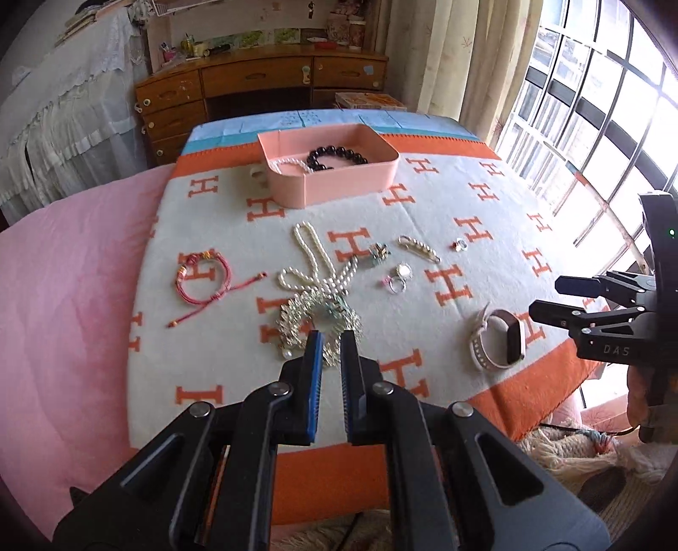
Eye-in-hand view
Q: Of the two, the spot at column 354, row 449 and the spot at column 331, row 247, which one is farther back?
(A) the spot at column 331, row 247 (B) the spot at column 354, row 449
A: (A) the spot at column 331, row 247
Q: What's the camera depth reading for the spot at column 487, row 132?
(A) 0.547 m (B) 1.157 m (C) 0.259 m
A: (A) 0.547 m
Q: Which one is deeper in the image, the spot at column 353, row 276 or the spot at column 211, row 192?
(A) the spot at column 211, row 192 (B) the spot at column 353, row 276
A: (A) the spot at column 211, row 192
